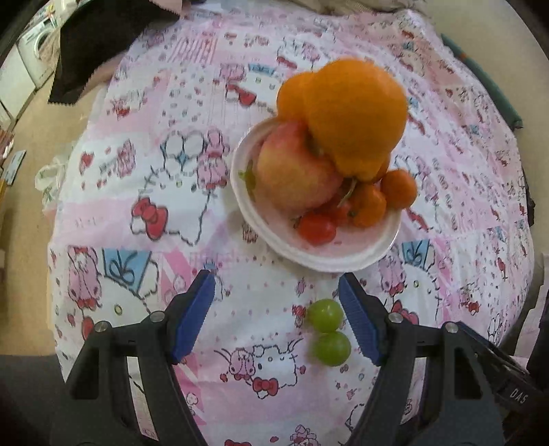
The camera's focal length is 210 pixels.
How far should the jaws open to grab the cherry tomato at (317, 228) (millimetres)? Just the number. 36
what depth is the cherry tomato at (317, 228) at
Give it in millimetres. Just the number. 191
